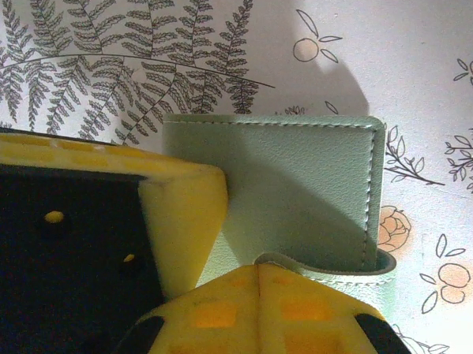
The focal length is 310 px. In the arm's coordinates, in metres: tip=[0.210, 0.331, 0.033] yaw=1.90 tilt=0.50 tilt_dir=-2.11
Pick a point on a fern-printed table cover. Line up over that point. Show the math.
Fern-printed table cover: at (104, 54)
Going straight down, the gripper lands at: (278, 256)
Offset right in the image: about -0.074 m
Offset up in the image: about 0.080 m
Image right, in the arm's axes = (cos(yaw), sin(yaw)) = (cos(1.90), sin(1.90)) = (-0.323, 0.946)
Image up, in the arm's axes = (-sin(yaw), cos(yaw)) = (-0.946, -0.323)
Move = offset right * image right + offset up * image up = -0.074 * (-0.323, 0.946) + 0.080 * (-0.946, -0.323) = (-0.052, -0.096) m
Goal = tip + move = (0.210, 0.331) + (-0.052, -0.096) = (0.158, 0.235) m
Length of the move = sqrt((-0.052)^2 + (-0.096)^2) = 0.109 m
Lined up before the move (within 0.02 m)? 0.109 >= 0.02, so no
